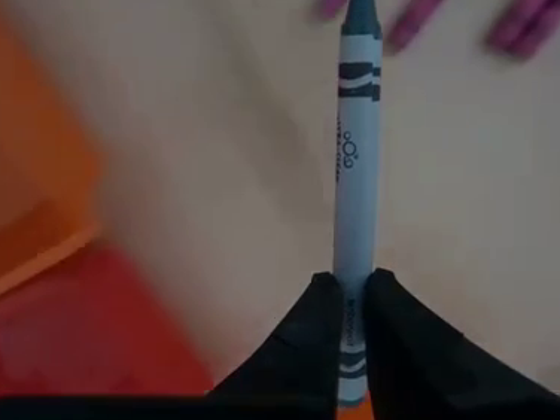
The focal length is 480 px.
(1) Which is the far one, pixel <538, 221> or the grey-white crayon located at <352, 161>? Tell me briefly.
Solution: For pixel <538, 221> versus the grey-white crayon located at <352, 161>, the deeper object is pixel <538, 221>.
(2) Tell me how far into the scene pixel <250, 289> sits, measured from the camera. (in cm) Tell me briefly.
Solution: Seen from the camera, pixel <250, 289> lies at a depth of 21.8cm.
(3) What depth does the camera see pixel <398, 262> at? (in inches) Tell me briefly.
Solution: The depth of pixel <398, 262> is 8.3in.
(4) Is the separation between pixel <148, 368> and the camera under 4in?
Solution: no
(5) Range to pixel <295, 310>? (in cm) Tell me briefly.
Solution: In camera coordinates, pixel <295, 310> has a depth of 8.4cm.
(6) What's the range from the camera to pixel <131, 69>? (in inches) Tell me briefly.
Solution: Pixel <131, 69> sits 7.3in from the camera.
